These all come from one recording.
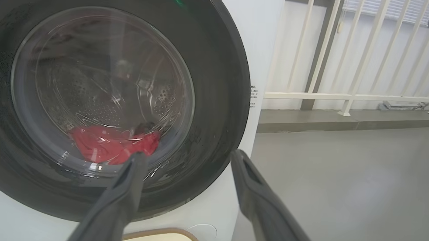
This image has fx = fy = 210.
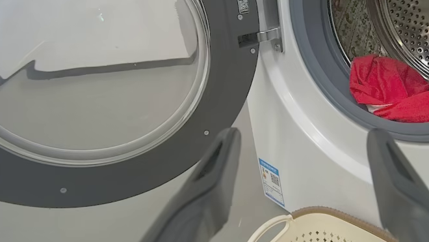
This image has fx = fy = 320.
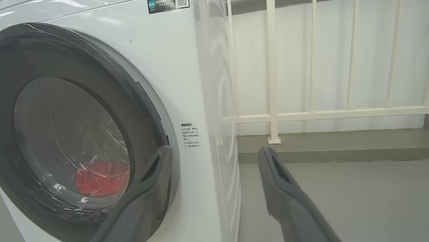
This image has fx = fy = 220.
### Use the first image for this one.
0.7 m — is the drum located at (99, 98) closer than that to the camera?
yes

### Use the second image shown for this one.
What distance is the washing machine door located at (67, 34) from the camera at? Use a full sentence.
The camera is separated from the washing machine door located at (67, 34) by 0.398 m.

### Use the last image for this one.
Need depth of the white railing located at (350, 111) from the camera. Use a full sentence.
In camera coordinates, the white railing located at (350, 111) has a depth of 1.194 m.

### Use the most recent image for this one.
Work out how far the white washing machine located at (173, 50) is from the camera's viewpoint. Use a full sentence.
The camera sees the white washing machine located at (173, 50) at a depth of 0.351 m.

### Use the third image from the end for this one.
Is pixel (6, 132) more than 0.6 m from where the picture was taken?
no

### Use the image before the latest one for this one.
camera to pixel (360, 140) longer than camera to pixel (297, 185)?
no

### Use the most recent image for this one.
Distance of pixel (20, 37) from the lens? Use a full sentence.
Judging by eye, pixel (20, 37) is 0.344 m from the camera.

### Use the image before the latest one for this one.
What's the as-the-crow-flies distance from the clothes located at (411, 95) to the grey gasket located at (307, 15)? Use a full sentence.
The distance from the clothes located at (411, 95) to the grey gasket located at (307, 15) is 0.193 m.

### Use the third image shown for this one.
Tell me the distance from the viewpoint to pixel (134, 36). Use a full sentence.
Pixel (134, 36) is at a depth of 0.356 m.

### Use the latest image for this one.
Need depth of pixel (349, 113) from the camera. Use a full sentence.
Along the camera's viewing axis, pixel (349, 113) is 1.198 m out.

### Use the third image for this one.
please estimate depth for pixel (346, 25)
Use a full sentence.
The camera is separated from pixel (346, 25) by 1.164 m.

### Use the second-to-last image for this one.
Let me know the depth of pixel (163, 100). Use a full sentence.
Pixel (163, 100) sits 0.474 m from the camera.

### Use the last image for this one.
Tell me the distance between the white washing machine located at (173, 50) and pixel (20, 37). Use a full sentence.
The distance from the white washing machine located at (173, 50) to pixel (20, 37) is 0.253 m.

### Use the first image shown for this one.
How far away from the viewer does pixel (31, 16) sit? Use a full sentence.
The depth of pixel (31, 16) is 0.267 m.

